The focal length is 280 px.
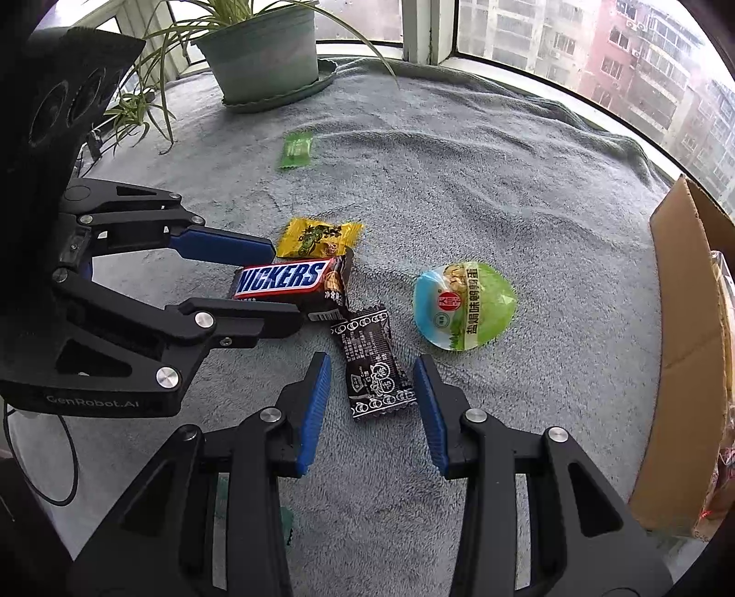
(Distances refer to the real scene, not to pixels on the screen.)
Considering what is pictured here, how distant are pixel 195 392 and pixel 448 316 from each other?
13.2cm

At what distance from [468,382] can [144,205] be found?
0.178m

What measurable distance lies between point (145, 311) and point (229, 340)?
0.110ft

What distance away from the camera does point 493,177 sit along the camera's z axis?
0.175 meters

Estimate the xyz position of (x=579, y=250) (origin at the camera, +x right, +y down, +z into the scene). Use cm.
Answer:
(13.4, -2.5, 14.4)

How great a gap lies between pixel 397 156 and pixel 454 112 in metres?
0.096

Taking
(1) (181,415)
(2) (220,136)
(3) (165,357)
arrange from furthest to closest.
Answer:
(2) (220,136) > (1) (181,415) > (3) (165,357)

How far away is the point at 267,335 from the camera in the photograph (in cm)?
11.4

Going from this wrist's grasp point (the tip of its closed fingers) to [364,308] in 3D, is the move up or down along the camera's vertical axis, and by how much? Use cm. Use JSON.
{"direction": "up", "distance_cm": 2.8}

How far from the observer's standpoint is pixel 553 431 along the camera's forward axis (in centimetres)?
6.3

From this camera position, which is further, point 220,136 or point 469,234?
point 220,136

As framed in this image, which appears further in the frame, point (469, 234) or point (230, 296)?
point (469, 234)

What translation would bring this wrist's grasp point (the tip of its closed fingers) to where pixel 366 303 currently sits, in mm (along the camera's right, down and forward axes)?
(-3, -30, 9)

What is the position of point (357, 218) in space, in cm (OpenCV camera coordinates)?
(-0.7, -4.2, 16.4)

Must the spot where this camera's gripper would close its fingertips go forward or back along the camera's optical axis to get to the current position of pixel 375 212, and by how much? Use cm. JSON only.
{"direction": "forward", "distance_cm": 3.5}

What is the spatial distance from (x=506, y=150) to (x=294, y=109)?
0.208m

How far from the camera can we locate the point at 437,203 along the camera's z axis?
16.6 centimetres

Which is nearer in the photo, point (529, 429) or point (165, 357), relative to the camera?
point (165, 357)

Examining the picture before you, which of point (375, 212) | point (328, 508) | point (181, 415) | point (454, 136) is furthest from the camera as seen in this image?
point (454, 136)

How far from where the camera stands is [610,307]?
0.125 m

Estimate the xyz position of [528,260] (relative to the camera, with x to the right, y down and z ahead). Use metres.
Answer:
(0.091, -0.017, 0.143)

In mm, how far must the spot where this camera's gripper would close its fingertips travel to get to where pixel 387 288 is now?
40

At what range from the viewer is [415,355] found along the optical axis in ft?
0.407

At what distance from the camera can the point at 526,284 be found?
0.447 feet

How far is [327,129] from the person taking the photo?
21.3 cm

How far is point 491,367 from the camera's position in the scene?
11.8 cm

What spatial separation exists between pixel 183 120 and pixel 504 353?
46.1cm
